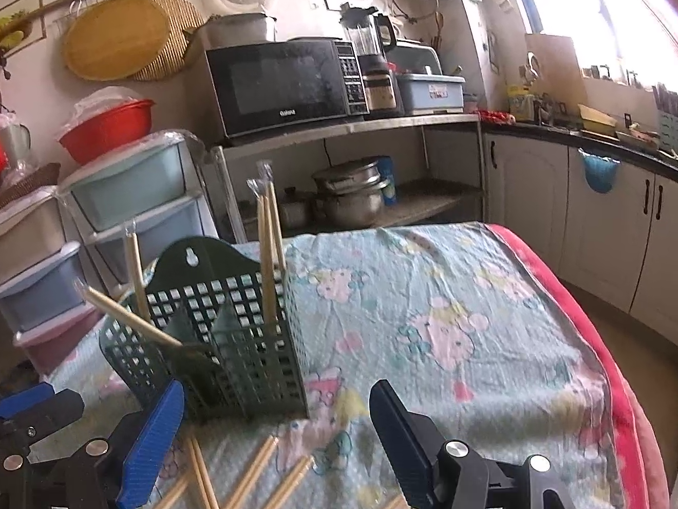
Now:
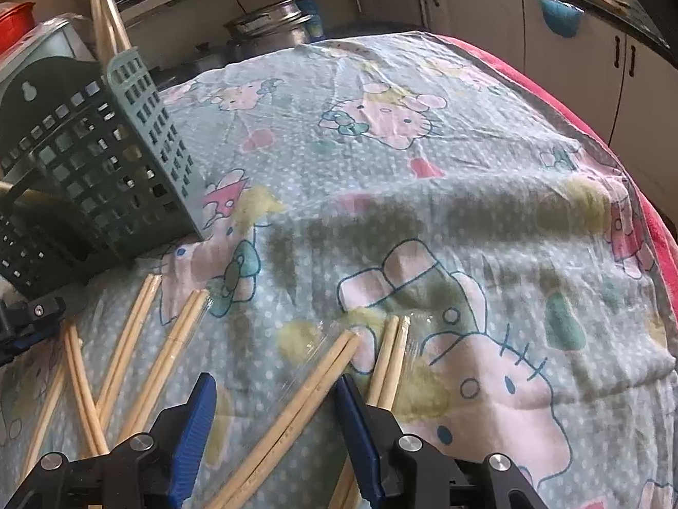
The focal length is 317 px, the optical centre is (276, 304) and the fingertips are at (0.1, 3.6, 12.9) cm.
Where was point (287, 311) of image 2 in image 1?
[364, 479]
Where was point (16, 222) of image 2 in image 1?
[170, 366]
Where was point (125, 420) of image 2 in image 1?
out of view
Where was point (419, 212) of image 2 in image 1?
[451, 429]
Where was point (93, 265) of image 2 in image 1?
[218, 411]
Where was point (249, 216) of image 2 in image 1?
[347, 415]
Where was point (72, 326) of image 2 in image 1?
[198, 453]
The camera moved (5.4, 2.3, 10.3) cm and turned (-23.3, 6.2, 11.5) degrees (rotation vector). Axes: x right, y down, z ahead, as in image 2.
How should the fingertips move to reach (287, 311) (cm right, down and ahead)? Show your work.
In image 1: (364, 479)
Lens distortion: too large to triangulate
Estimated depth: about 14.4 cm
Right of the camera = (x - centre x) * depth / focal length = (287 - 276) * 14.4 / 317 = 0.5 cm
Down from the camera = (y - centre y) * depth / focal length = (311 - 304) * 14.4 / 317 = 0.3 cm
Offset = (right, down, depth) - fingertips = (0.5, 0.3, 14.4) - (0.1, 3.6, 12.9) = (0.4, -3.3, 1.5) cm
Is that point where the fingertips would close? no
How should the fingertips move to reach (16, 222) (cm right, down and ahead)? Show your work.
In image 1: (170, 366)
Lens distortion: too large to triangulate
Estimated depth: about 14.8 cm
Right of the camera: about -16.9 cm
Down from the camera: about -5.4 cm
Offset = (right, down, depth) - fingertips = (-16.9, -5.4, 14.8) - (0.1, 3.6, 12.9) = (-17.0, -9.0, 1.9) cm
Is that point where the fingertips would close? no
